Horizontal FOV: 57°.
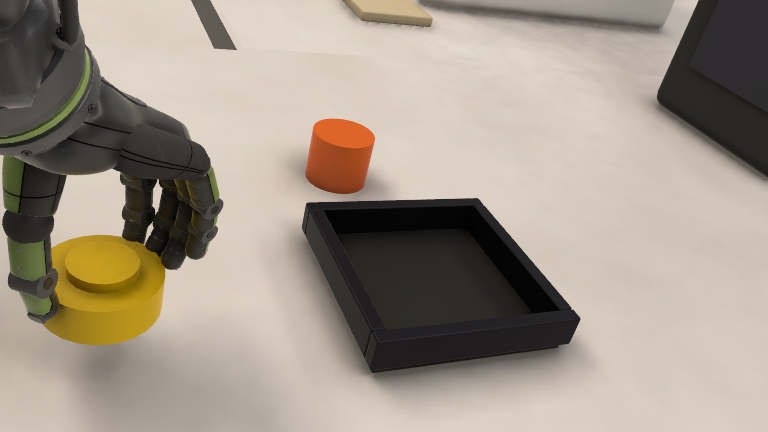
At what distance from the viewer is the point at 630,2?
4.795ft

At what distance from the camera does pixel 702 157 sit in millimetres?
958

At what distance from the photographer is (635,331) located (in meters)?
0.59

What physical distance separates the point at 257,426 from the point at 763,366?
1.389ft

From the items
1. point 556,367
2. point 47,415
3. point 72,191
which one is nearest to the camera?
point 47,415

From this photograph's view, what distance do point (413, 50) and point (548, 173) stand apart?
1.195 ft

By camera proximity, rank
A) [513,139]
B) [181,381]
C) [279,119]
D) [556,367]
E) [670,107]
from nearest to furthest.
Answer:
[181,381] → [556,367] → [279,119] → [513,139] → [670,107]

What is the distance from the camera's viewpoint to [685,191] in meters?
0.85

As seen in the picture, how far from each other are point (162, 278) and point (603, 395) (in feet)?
1.05

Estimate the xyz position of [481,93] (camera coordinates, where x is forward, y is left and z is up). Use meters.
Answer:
(0.983, -0.136, 0.171)

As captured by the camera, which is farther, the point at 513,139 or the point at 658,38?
the point at 658,38

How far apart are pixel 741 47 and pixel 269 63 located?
633 millimetres

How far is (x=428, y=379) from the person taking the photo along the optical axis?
0.49m

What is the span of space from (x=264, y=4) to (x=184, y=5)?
13.5cm

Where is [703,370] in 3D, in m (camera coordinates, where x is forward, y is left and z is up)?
(0.564, -0.256, -0.124)

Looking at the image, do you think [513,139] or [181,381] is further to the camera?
[513,139]

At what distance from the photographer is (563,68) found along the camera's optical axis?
1163 mm

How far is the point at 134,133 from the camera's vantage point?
0.32 metres

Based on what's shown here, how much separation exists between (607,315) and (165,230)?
37.2cm

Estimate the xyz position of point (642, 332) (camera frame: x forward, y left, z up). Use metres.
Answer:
(0.590, -0.216, -0.097)

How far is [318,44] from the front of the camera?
1009mm

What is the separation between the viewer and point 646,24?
1513 millimetres

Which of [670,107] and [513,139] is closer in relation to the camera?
[513,139]
